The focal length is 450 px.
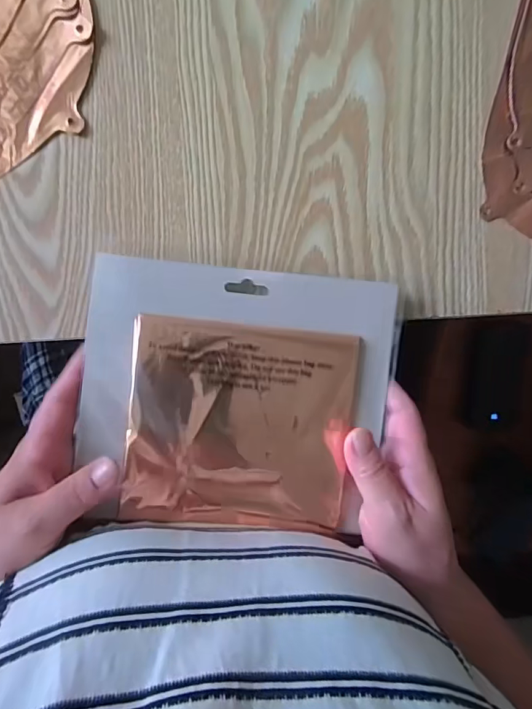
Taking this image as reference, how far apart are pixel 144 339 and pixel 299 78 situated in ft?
0.634

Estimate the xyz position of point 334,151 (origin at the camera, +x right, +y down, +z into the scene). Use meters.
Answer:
(0.043, -0.132, 0.307)

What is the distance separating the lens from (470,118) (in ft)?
1.046

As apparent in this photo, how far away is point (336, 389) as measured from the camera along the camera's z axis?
11.53 inches

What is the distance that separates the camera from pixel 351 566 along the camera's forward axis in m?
0.245

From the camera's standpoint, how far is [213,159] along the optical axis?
0.969 ft

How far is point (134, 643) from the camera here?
181mm

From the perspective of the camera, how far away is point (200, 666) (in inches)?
6.98

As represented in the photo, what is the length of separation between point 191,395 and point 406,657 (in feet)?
0.556

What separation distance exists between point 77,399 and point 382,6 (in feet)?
1.022

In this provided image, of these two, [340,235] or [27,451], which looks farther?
[340,235]

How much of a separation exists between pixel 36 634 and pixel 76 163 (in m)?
0.262

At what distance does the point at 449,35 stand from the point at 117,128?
0.724 ft

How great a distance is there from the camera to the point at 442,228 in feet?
1.071

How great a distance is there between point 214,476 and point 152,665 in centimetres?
11.5

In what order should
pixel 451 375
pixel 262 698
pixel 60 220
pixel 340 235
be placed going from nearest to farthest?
pixel 262 698
pixel 60 220
pixel 340 235
pixel 451 375

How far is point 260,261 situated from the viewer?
1.008ft

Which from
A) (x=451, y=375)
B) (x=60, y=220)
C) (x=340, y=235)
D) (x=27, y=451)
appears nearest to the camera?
(x=27, y=451)

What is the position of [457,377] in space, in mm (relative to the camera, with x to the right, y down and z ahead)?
(283, 36, 717)

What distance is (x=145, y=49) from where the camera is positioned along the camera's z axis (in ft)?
0.919

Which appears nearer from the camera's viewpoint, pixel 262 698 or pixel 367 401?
pixel 262 698

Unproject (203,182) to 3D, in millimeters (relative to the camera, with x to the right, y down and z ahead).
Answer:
(-42, -112, 296)

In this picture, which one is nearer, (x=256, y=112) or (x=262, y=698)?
(x=262, y=698)
